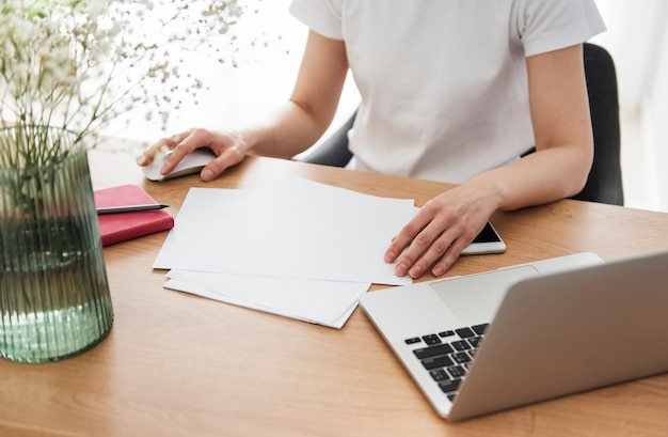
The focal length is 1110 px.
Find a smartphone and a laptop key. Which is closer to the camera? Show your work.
Smartphone: pixel (486, 243), depth ~ 129.1 cm
Laptop key: pixel (433, 350), depth ~ 110.6 cm
Comparison: 110.6 < 129.1
Closer to the camera: laptop key
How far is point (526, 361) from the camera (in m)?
1.015
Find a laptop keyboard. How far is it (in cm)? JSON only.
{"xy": [448, 355], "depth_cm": 110.1}
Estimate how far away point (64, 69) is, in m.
0.988
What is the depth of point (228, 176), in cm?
144.5
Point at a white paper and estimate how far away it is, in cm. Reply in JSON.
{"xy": [286, 234], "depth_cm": 130.8}
